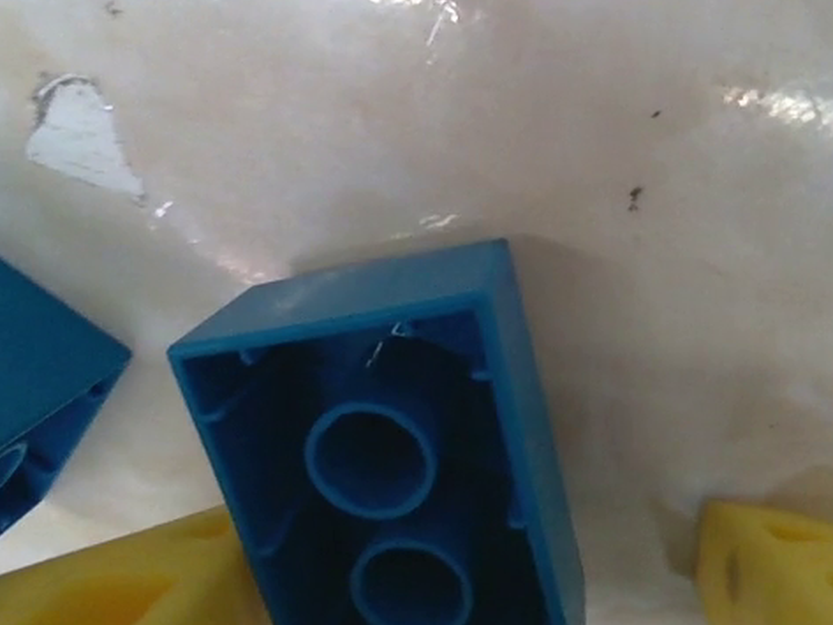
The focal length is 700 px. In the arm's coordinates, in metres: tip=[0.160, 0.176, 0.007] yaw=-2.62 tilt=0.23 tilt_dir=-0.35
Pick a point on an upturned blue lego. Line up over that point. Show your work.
Upturned blue lego: pixel (393, 470)
Going straight down, the gripper lands at: (501, 527)
Gap right in the picture ≈ -0.010 m
Gap up in the picture ≈ 0.017 m
Picture right, in the arm's axes = (cos(yaw), sin(yaw)) = (cos(-2.62), sin(-2.62)) = (-0.867, -0.498)
Picture up, in the arm's axes = (-sin(yaw), cos(yaw)) = (0.498, -0.867)
Move = gap right × picture right + gap up × picture up = -0.010 × (-0.867, -0.498) + 0.017 × (0.498, -0.867) = (0.017, -0.010) m
New position = tip + move = (0.160, 0.176) + (0.017, -0.010) = (0.177, 0.166) m
Length of the move = √(0.017² + (-0.010)²) = 0.01972 m
Lined up already (within 0.02 m)? 0.01972 < 0.02, so yes
